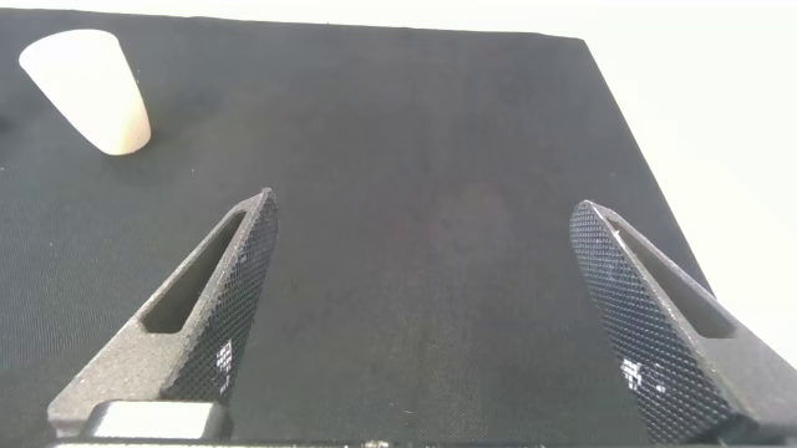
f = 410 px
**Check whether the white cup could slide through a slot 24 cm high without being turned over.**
Yes

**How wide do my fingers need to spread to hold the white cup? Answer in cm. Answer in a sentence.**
That'd be about 7.5 cm.

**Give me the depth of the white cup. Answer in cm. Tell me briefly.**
35.5 cm.

